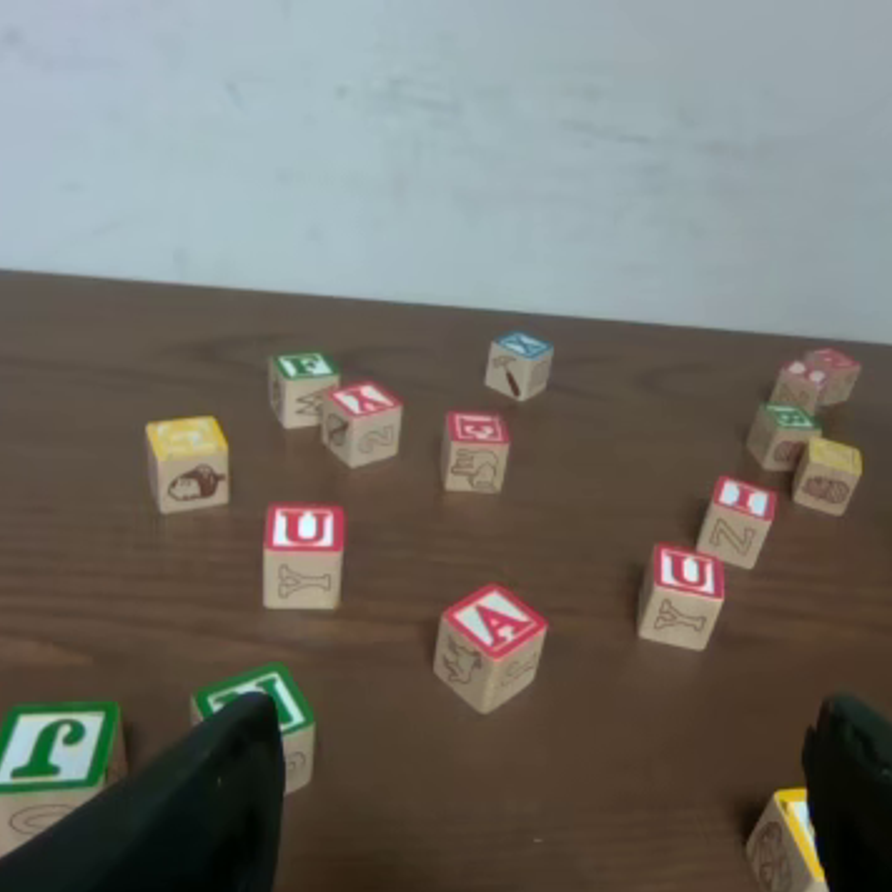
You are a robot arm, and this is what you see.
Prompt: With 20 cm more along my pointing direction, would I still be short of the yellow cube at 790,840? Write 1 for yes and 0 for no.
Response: 0

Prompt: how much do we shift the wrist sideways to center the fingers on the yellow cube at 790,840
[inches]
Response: right 3.1 in

